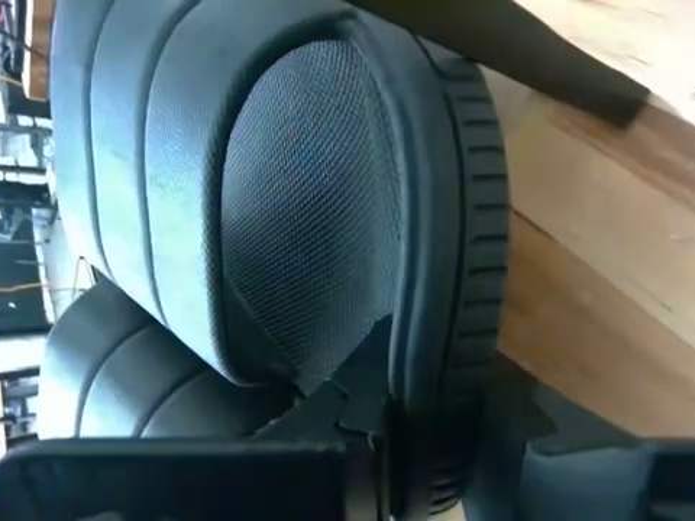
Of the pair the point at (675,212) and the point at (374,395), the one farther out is the point at (675,212).
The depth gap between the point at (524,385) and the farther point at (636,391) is five centimetres.
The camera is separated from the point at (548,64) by nine centimetres.
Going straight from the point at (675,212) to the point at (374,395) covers ten centimetres.
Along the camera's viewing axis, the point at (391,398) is seven centimetres out.
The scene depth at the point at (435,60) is eight centimetres.
